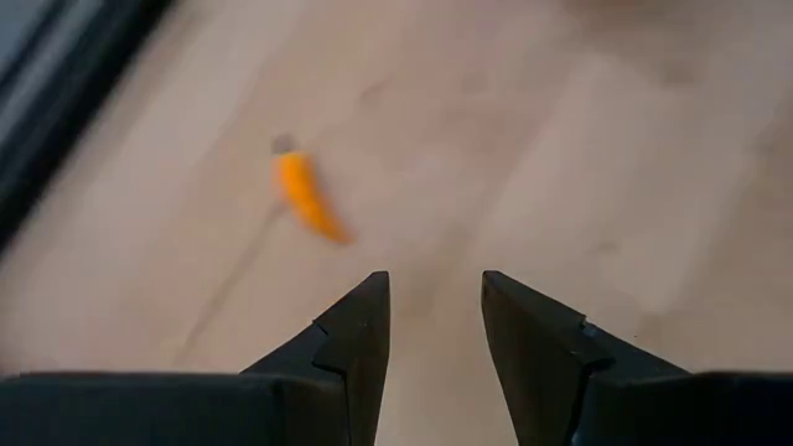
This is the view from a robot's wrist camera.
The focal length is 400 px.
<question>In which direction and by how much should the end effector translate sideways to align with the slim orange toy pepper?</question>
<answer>Left: 5.6 cm</answer>
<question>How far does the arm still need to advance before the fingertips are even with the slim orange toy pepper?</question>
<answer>9.4 cm</answer>
